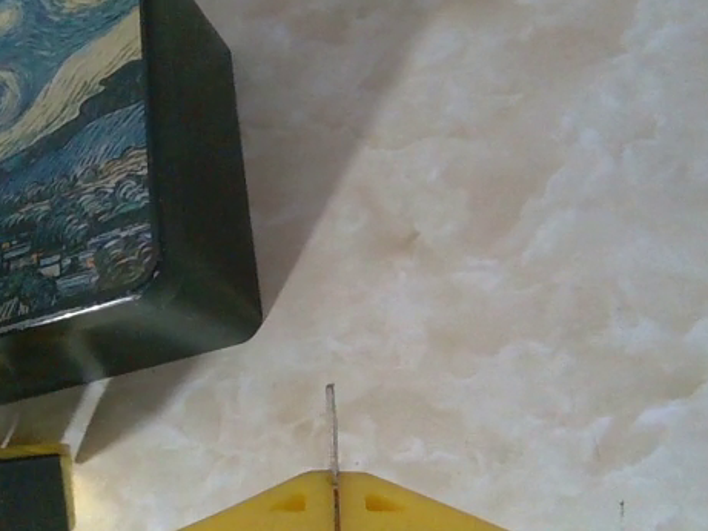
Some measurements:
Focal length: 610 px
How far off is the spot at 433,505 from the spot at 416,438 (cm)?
16.4cm
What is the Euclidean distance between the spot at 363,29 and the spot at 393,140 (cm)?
6.8cm
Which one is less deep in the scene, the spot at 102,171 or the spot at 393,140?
the spot at 102,171
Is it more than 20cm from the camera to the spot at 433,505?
no
